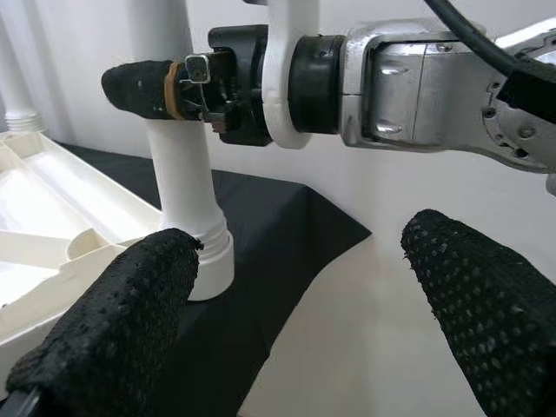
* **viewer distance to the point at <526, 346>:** 61 mm
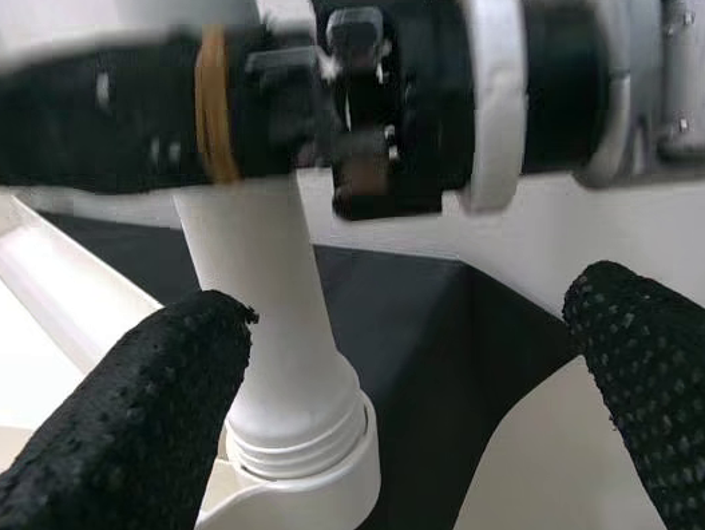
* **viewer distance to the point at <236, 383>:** 95 mm
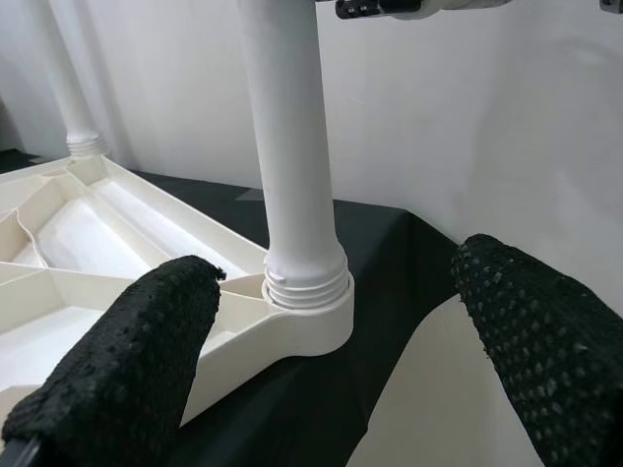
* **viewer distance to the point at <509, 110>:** 344 mm
